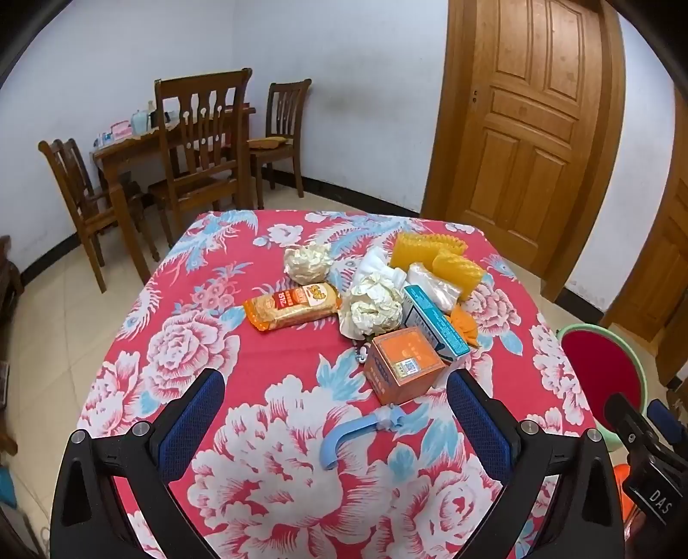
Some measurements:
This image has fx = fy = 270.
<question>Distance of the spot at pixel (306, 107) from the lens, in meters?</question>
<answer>1.582 meters</answer>
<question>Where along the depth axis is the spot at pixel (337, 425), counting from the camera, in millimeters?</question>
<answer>185 millimeters</answer>
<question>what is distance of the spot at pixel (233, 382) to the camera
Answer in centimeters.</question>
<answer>22.0 centimeters</answer>
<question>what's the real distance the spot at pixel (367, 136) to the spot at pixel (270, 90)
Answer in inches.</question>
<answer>36.6 inches</answer>
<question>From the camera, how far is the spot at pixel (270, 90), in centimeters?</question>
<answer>157.2 centimeters</answer>
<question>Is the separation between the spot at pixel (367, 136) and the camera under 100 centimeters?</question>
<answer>no</answer>
